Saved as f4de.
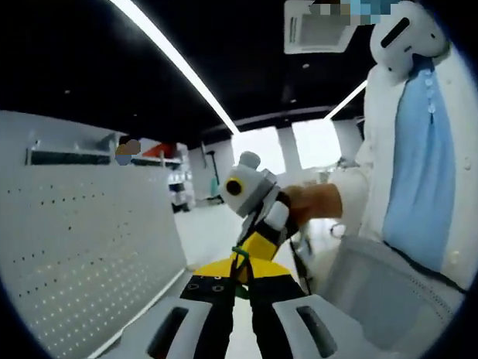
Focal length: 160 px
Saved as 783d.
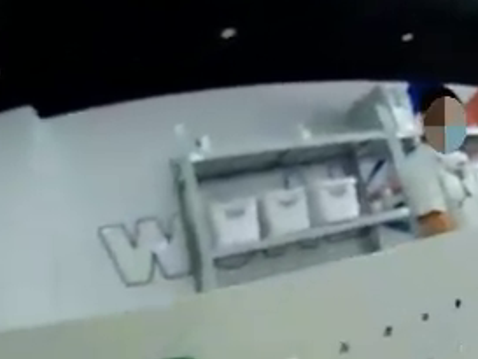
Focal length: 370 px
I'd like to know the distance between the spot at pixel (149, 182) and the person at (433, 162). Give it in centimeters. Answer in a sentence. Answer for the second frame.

The 3D distance between the spot at pixel (149, 182) and the person at (433, 162) comes to 187 centimetres.

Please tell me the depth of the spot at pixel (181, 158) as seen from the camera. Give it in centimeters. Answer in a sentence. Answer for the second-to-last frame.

From the lens, the spot at pixel (181, 158) is about 489 centimetres away.

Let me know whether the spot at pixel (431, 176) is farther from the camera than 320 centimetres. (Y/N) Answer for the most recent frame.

N

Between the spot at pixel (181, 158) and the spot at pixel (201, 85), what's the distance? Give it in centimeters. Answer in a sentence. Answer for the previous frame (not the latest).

The direct distance between the spot at pixel (181, 158) and the spot at pixel (201, 85) works out to 298 centimetres.

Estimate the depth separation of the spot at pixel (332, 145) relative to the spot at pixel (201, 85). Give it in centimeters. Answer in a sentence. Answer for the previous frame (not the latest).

From the camera, the spot at pixel (332, 145) is more distant than the spot at pixel (201, 85) by 247 centimetres.

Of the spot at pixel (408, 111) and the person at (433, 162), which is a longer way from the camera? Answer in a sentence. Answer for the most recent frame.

Given the spot at pixel (408, 111) and the person at (433, 162), the farther one from the lens is the spot at pixel (408, 111).

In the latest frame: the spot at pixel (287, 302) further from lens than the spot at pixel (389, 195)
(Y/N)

N

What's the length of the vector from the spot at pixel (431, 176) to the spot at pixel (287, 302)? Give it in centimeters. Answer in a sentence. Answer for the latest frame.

The estimated distance from the spot at pixel (287, 302) to the spot at pixel (431, 176) is 152 centimetres.

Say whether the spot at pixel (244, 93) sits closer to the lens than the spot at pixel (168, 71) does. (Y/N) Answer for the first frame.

N

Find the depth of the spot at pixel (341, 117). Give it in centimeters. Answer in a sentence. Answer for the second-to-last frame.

Relative to the camera, the spot at pixel (341, 117) sits at a depth of 469 centimetres.

